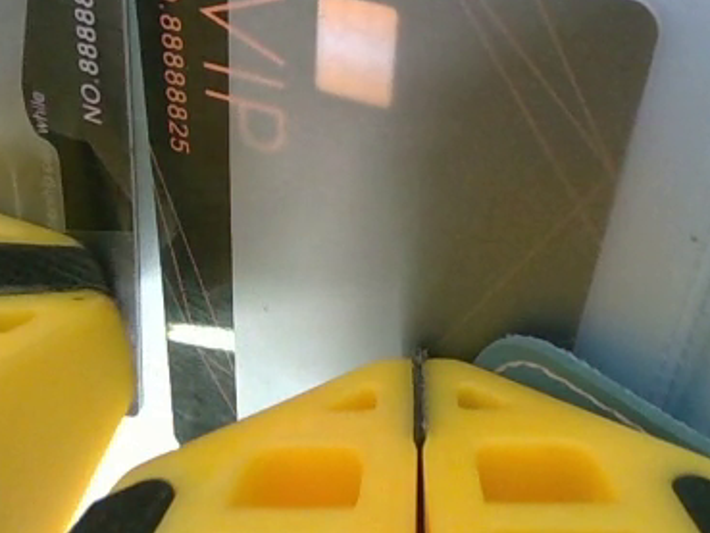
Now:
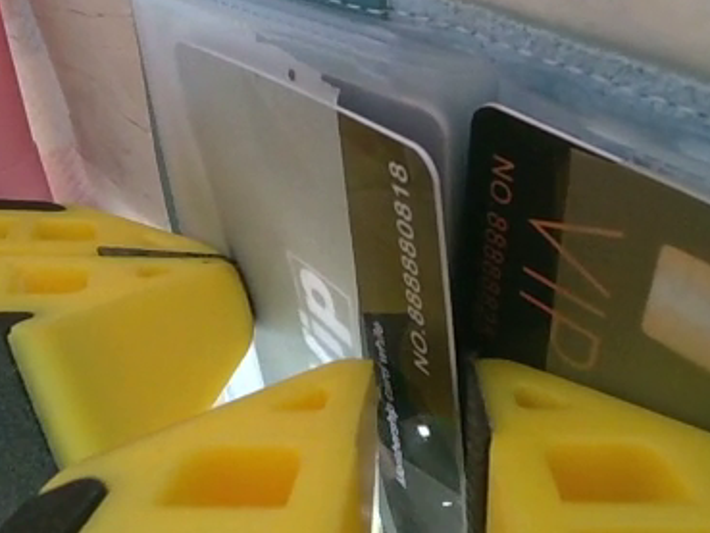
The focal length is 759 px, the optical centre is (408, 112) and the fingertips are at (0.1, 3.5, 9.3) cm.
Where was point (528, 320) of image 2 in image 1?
[216, 120]
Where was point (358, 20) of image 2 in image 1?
out of view
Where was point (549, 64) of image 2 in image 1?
out of view
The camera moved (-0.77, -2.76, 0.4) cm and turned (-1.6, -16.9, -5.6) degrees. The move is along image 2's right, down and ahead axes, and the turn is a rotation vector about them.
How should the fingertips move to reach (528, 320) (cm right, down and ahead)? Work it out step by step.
Same point in image 1: (216, 120)
Lens distortion: small
Corrected for the turn = (216, 120) rotated by (1.6, 16.9, 5.6) degrees = (445, 91)
Shift in y = 91 - 320 = -229 px
Pixels from centre = 91 - 112 = -21 px
Depth = (focal length * move down - pixels from centre * move ahead) / shift = (759 * (-2.76) - (-21) * 0.4) / (-229) = (-2094.84 - (-8.4)) / (-229) = -2086.44 / (-229) = 9.1 cm
Right of the camera = (x - centre x) * depth / focal length = (528 - 408) * 9.1 / 759 = 1.4 cm
Down from the camera = (y - centre y) * depth / focal length = (320 - 112) * 9.1 / 759 = 2.5 cm
From the fingertips = (right, down, depth) - fingertips = (1.4, 2.5, 9.1) - (0.1, 3.5, 9.3) = (1.3, -1.0, -0.2) cm
Is that point where the fingertips would close? yes
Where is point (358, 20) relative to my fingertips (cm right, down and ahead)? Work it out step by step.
Same point in image 1: out of view, so can't triangulate
Depth ≈ 8.9 cm
Right of the camera = (x - centre x) * depth / focal length = (358 - 408) * 8.9 / 759 = -0.6 cm
Down from the camera = (y - centre y) * depth / focal length = (20 - 112) * 8.9 / 759 = -1.1 cm
From the fingertips = (right, down, depth) - fingertips = (-0.6, -1.1, 8.9) - (0.1, 3.5, 9.3) = (-0.7, -4.6, -0.4) cm
Is that point where the fingertips would close? no
